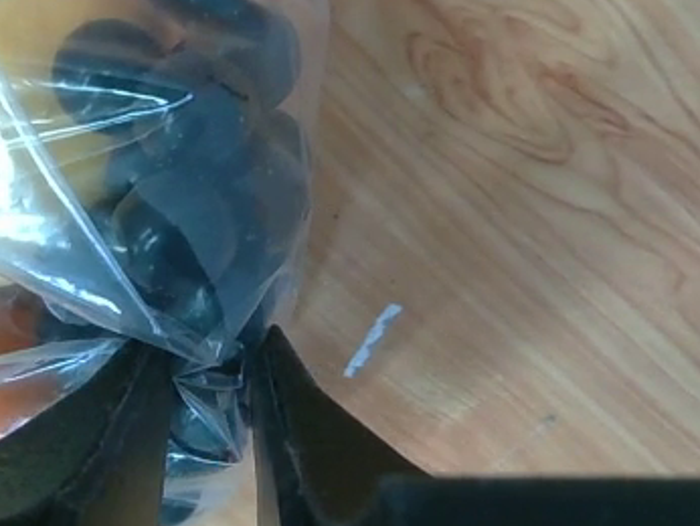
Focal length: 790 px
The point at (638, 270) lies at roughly 20.1 cm from the camera.
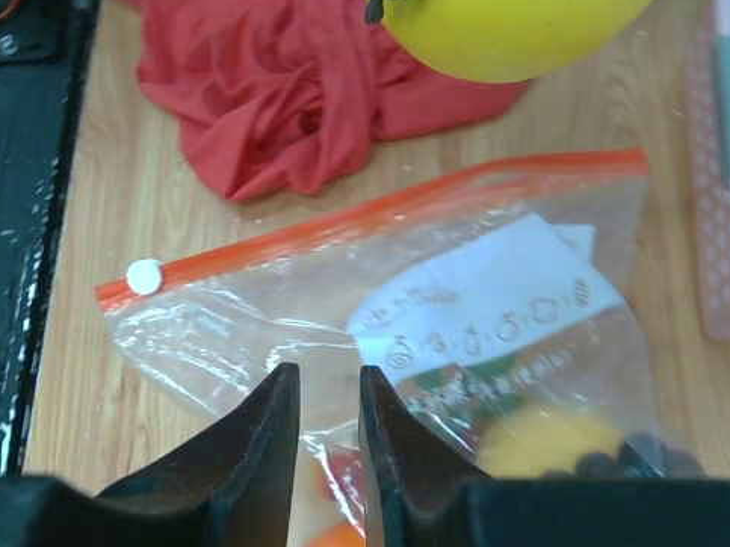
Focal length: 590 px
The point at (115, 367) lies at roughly 36.3 cm from the camera.
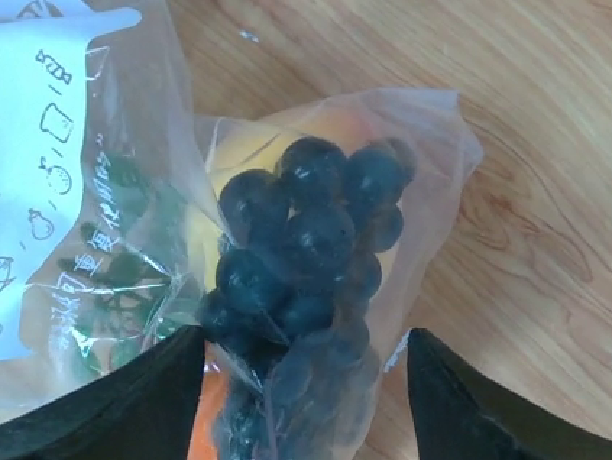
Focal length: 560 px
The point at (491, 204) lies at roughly 24.0 cm from the camera.
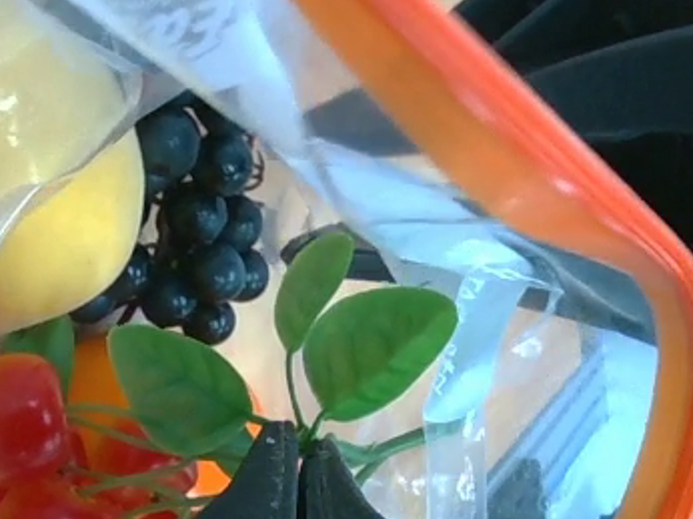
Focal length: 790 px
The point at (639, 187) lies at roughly 18.1 cm from the camera.
